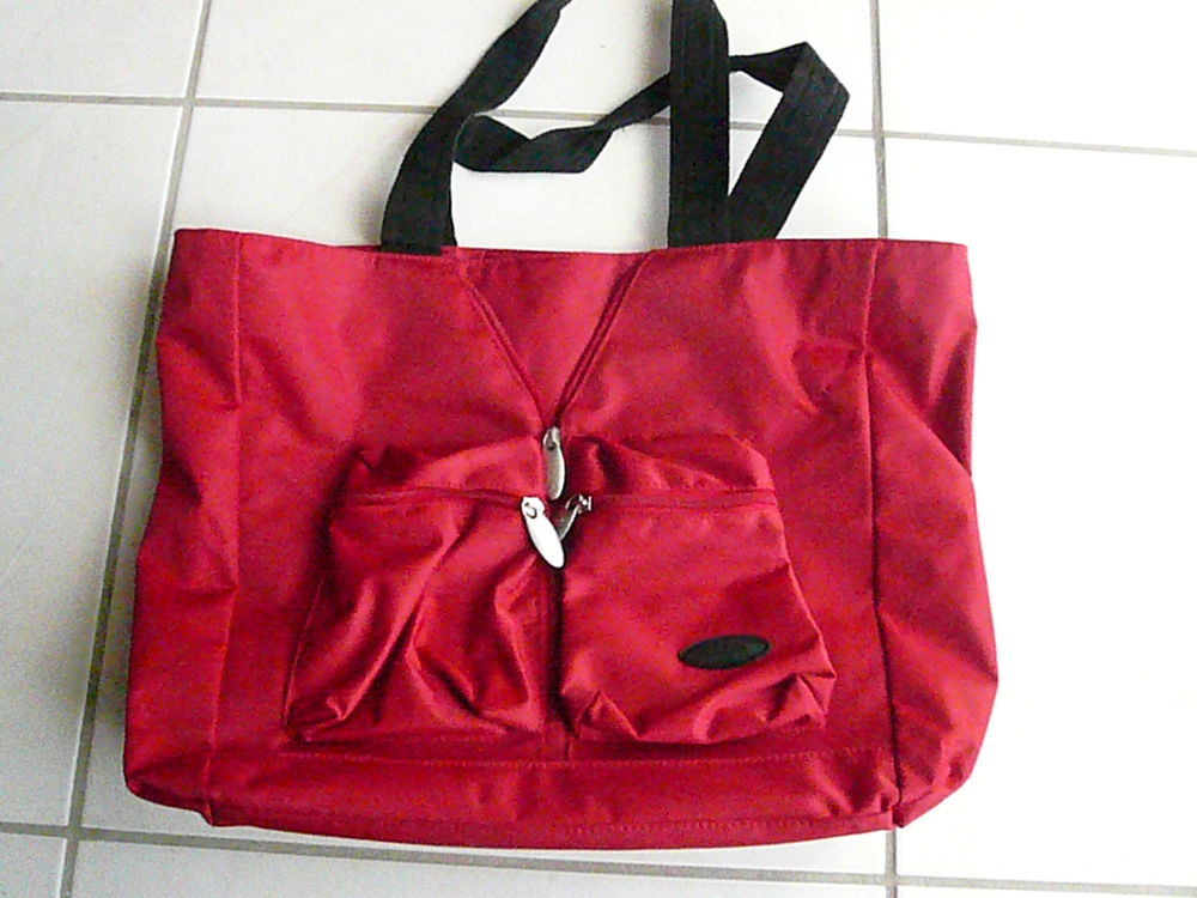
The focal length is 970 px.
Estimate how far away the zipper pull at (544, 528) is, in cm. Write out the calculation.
Opposite edges: (526, 496), (557, 569)
Real span: about 3.6 cm
Span in the image = sqrt((557 - 526)^2 + (569 - 496)^2) = 79 px
Distance from the camera = focal length * real span / span in the image = 970 * 3.6 / 79 = 44.2 cm
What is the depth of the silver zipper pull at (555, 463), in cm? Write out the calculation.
Opposite edges: (551, 427), (556, 500)
Real span: about 3.5 cm
Span in the image = sqrt((556 - 551)^2 + (500 - 427)^2) = 73 px
Distance from the camera = focal length * real span / span in the image = 970 * 3.5 / 73 = 46.5 cm
